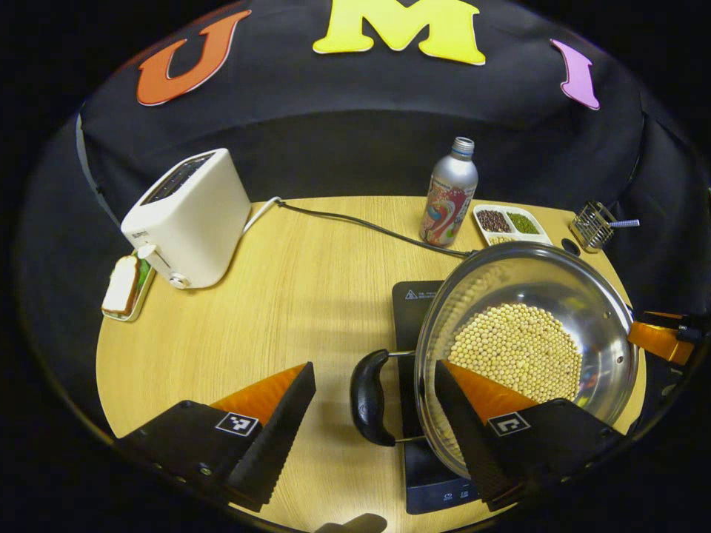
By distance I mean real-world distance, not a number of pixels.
Q: distance the spot at pixel (438, 274) and the spot at pixel (480, 257)
A: Somewhere around 9.0 centimetres.
Q: Give the depth of the spot at pixel (515, 149) relative to the camera.
A: Depth: 39.9 centimetres.
Q: For the log: distance between the spot at pixel (496, 367) and the spot at pixel (515, 149)?
A: ~53.7 centimetres
Q: So how far away from us is the spot at pixel (404, 275) in this picture?
A: 27.2 centimetres, roughly.
Q: Is it more than 19 centimetres from the camera to the spot at pixel (438, 274)? Return a boolean.
A: True
